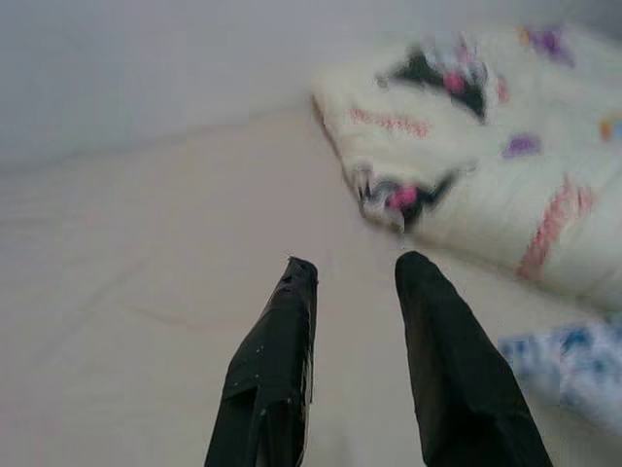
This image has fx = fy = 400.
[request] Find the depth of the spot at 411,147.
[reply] Approx. 62 cm.
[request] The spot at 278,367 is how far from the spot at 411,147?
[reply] Approx. 60 cm.
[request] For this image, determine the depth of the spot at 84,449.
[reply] Approx. 39 cm.
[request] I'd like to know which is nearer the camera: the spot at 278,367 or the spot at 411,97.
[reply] The spot at 278,367.
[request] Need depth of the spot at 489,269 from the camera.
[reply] Approx. 50 cm.
